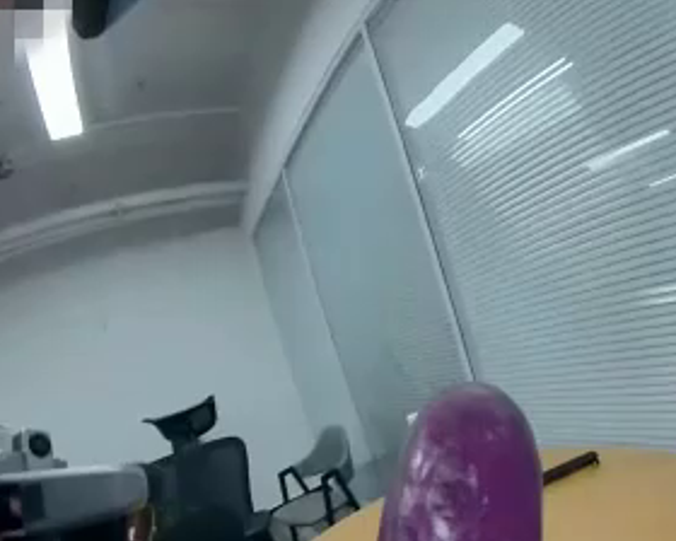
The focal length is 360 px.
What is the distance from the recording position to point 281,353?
321.9 cm

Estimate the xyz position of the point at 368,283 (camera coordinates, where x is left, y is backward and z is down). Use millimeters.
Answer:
(-131, -1669, 56)

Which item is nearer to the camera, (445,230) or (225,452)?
(445,230)

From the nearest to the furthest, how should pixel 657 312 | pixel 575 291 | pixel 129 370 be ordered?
pixel 657 312, pixel 575 291, pixel 129 370

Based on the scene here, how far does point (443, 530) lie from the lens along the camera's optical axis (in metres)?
0.067

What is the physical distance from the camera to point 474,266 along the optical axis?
1.070 meters

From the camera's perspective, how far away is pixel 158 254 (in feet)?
10.517

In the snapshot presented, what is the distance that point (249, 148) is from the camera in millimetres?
2920

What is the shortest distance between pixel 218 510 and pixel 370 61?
1886 millimetres

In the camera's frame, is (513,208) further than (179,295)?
No

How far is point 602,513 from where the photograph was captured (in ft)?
1.334

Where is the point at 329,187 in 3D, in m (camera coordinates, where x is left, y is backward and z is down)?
(0.046, -1.878, -0.400)

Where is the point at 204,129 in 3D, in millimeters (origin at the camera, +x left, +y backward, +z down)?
(1135, -3258, -1197)

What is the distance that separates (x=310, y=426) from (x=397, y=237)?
2.211 metres

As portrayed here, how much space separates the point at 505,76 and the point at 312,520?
2.016 m

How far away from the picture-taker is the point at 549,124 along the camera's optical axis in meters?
0.796

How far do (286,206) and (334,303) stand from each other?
0.774 m

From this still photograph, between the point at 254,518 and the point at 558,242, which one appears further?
the point at 254,518

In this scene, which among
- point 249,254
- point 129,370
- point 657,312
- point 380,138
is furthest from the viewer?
point 249,254

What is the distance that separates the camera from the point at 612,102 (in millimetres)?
647

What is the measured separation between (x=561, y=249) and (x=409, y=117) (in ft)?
2.397

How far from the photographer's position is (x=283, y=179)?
2.422 m

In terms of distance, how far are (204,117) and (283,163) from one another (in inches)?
49.16
